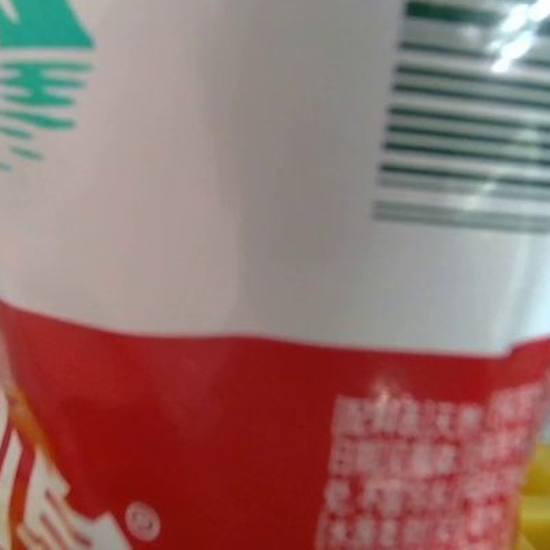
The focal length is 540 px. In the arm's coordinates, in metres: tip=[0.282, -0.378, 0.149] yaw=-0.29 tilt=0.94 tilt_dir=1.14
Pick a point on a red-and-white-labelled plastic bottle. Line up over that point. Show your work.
Red-and-white-labelled plastic bottle: at (291, 236)
Spot straight below the gripper: (209, 422)
Error right in the image: about -0.003 m
Error up in the image: about 0.009 m
Image right, in the arm's axes = (cos(yaw), sin(yaw)) = (cos(-0.29), sin(-0.29)) = (0.958, -0.286)
Image up, in the arm's axes = (-sin(yaw), cos(yaw)) = (0.286, 0.958)
Move = error right * image right + error up * image up = -0.003 * (0.958, -0.286) + 0.009 * (0.286, 0.958) = (0.000, 0.009) m
Target = tip + move = (0.282, -0.378) + (0.000, 0.009) = (0.282, -0.369) m
Length of the move = sqrt(0.000^2 + 0.009^2) = 0.009 m
Lined up to begin with (within 0.02 m)? 0.009 < 0.02, so yes
